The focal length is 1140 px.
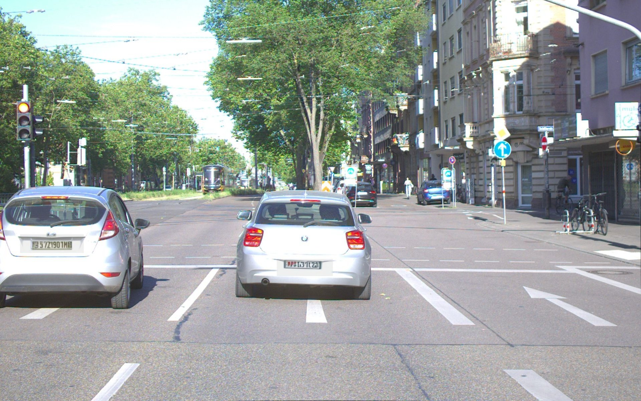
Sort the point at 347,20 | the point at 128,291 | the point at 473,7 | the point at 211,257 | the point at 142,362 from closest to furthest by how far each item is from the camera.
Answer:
the point at 142,362 < the point at 128,291 < the point at 211,257 < the point at 473,7 < the point at 347,20

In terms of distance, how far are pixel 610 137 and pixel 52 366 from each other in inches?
1167

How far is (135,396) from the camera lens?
26.7 feet

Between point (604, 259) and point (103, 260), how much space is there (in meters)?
13.8

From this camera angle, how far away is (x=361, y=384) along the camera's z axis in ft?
29.1

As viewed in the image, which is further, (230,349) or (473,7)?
(473,7)

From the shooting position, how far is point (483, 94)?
69424mm

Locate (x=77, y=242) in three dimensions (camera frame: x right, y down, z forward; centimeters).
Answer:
(-275, 52, 1307)

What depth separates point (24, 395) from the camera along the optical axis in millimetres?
8102

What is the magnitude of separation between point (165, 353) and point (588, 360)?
12.5 feet

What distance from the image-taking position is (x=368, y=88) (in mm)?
74135

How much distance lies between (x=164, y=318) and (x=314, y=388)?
14.8ft

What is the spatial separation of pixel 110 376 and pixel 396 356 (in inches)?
109

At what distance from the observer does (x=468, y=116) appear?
76.0m

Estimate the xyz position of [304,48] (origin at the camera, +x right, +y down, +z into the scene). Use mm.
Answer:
(-913, -9421, 73445)

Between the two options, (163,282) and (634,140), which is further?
(634,140)

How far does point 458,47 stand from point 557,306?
66348mm

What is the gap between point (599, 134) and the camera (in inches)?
1705

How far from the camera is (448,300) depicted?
1549 cm

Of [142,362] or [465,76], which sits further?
[465,76]

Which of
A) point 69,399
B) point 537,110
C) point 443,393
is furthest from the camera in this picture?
point 537,110

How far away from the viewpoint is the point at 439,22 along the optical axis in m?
76.6

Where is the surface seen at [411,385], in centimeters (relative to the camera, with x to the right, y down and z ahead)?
(72, 144, 880)
